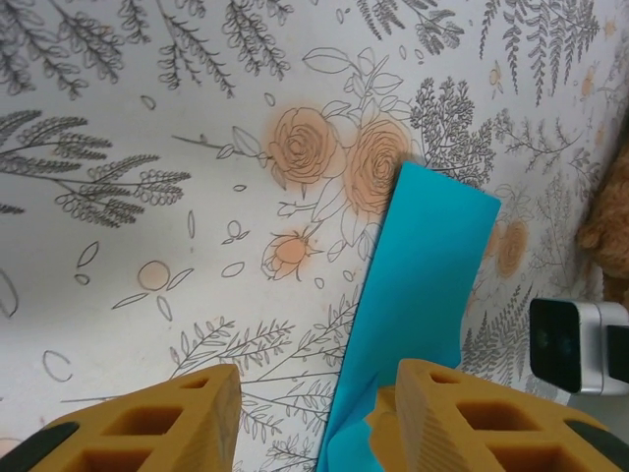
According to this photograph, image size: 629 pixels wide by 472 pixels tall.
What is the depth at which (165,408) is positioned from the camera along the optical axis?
0.233ft

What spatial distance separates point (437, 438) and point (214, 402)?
41 millimetres

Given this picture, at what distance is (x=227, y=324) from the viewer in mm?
134

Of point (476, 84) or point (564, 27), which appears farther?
point (564, 27)

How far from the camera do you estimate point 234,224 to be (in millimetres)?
127

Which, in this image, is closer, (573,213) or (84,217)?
(84,217)

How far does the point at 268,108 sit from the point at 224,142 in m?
0.02

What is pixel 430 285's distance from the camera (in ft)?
0.66

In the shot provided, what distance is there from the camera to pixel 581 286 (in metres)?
0.37

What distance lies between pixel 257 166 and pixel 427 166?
0.09 metres

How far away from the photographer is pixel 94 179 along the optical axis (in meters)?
0.10

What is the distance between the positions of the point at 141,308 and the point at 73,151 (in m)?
0.05

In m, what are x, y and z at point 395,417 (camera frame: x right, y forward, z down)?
(0.035, 0.157, 0.074)

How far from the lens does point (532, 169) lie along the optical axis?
24.9 centimetres

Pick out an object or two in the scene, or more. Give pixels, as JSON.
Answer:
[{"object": "long band", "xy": [423, 265]}]

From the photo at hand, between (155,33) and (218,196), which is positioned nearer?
(155,33)

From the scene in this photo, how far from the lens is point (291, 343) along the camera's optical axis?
15.5 cm

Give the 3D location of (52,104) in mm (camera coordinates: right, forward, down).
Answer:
(-61, 90, -31)
